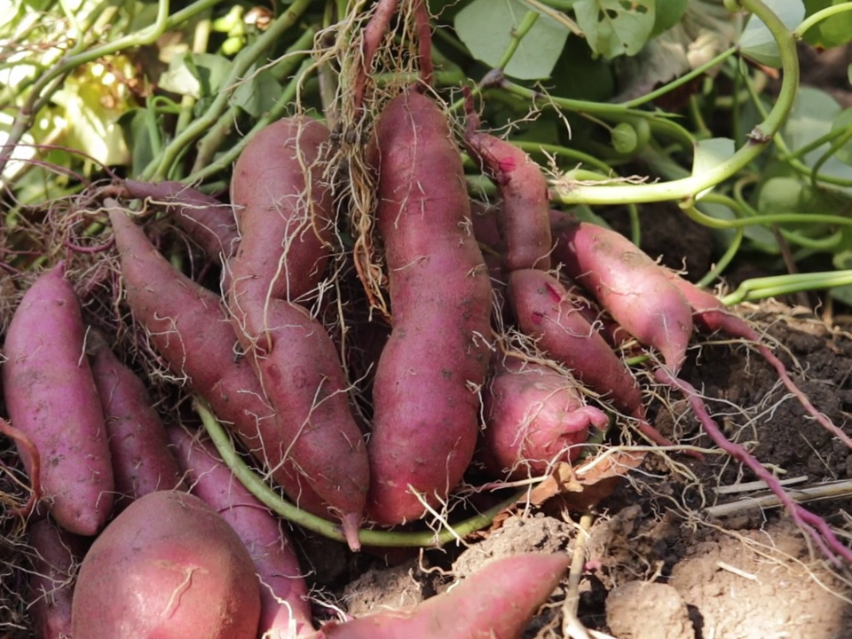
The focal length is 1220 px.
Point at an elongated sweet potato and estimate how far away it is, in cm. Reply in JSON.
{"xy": [425, 316], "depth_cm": 58.3}
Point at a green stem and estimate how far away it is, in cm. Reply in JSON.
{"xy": [327, 524], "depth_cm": 57.6}
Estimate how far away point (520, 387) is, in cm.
57.9
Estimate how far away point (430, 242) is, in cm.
59.6
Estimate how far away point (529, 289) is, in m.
0.613
